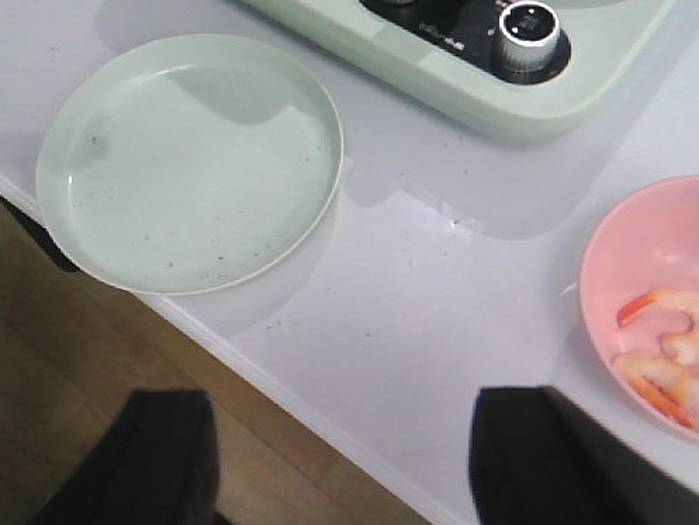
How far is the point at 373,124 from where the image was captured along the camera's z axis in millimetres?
441

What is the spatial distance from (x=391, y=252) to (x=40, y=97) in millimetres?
264

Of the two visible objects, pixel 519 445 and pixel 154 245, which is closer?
pixel 519 445

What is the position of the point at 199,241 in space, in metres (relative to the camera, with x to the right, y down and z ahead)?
(-0.089, -0.012, 0.405)

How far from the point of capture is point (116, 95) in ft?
1.482

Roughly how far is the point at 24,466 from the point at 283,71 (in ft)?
3.165

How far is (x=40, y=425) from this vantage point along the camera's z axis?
1.164 meters

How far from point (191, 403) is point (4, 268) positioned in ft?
4.395

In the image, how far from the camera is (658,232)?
0.363 meters

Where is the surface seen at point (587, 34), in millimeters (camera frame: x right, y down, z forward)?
(131, -126, 389)

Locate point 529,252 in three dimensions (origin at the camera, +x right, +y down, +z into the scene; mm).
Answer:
(103, -6, 401)

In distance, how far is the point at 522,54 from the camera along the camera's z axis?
0.369 m

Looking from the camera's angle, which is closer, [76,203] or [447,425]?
[447,425]

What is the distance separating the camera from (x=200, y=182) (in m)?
0.423

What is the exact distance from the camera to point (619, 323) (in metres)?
0.367

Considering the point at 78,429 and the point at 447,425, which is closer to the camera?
the point at 447,425

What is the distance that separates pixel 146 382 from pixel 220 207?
0.853 meters

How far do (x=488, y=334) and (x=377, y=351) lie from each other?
61 millimetres

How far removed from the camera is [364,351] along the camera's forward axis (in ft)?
1.245

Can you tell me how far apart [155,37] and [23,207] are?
15.0 cm

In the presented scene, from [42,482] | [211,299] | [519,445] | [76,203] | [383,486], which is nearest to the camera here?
[519,445]

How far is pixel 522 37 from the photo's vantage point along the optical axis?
0.367 metres

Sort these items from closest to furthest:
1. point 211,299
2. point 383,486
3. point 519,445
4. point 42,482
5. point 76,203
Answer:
point 519,445
point 383,486
point 211,299
point 76,203
point 42,482
